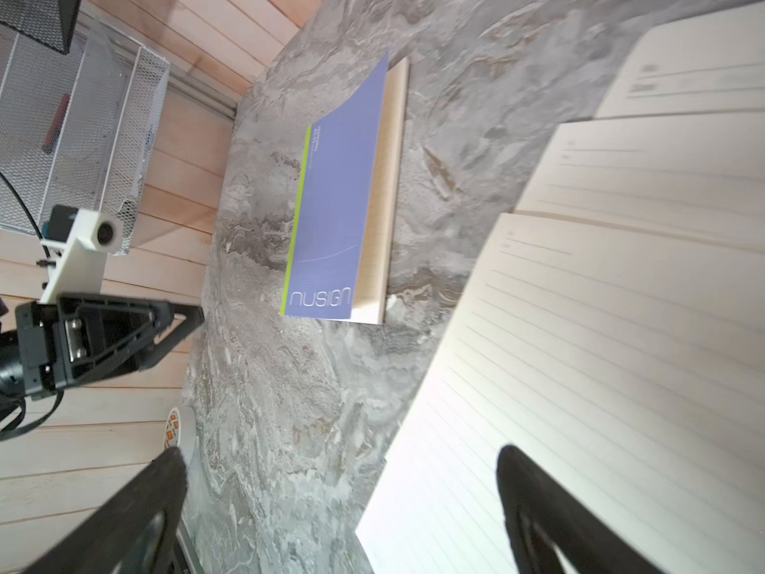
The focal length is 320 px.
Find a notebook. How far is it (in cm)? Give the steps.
Location: (350, 166)
Endpoints: (331, 319), (355, 91)
Span in pixels = sqrt((355 - 331)**2 + (319 - 91)**2) = 229 px
True span ~ 22.1 cm
Depth = focal length * true span / span in pixels = 320 * 22.1 / 229 = 30.9 cm
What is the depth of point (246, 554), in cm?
33.9
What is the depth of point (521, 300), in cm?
17.3
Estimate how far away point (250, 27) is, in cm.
55.4
